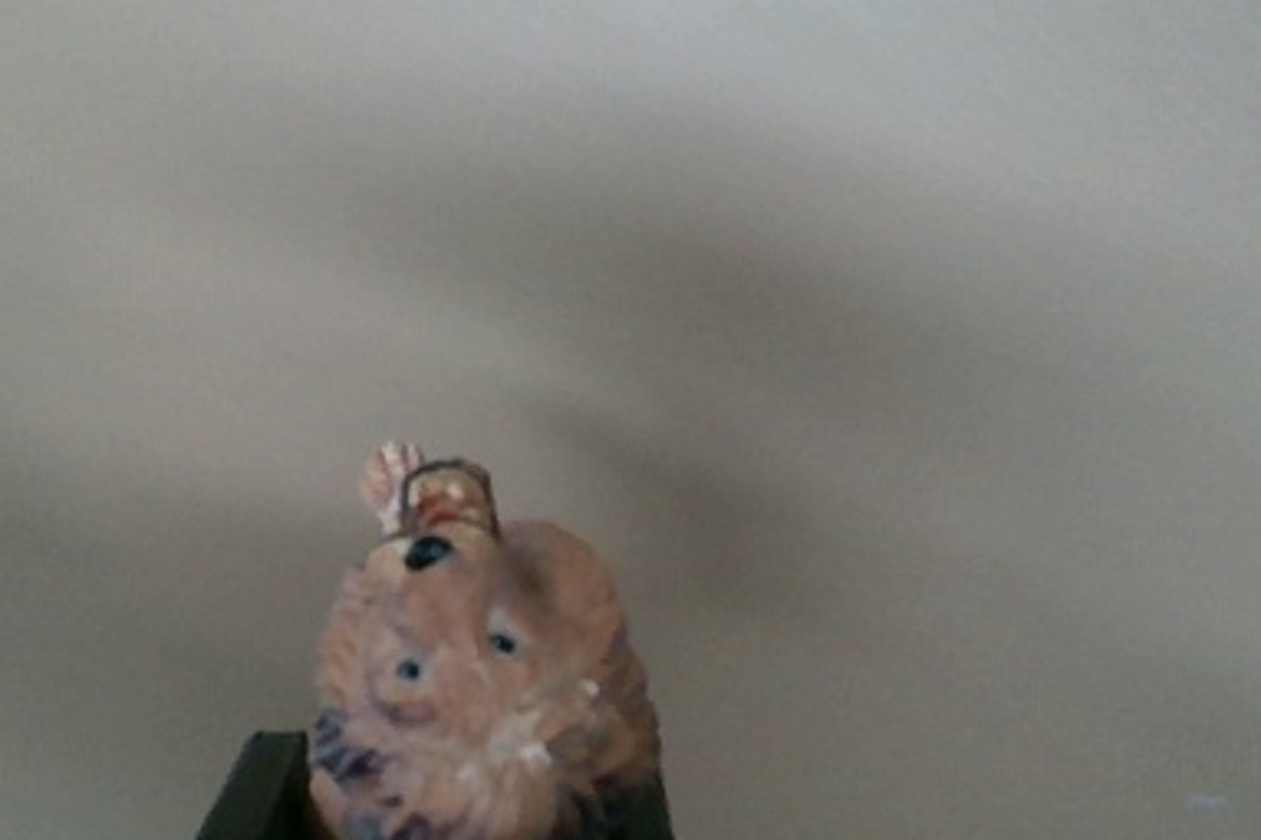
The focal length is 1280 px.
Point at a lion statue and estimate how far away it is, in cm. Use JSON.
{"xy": [472, 673], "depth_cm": 11.9}
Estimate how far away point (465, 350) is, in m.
0.29
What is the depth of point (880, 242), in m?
0.27
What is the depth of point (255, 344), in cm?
29.3
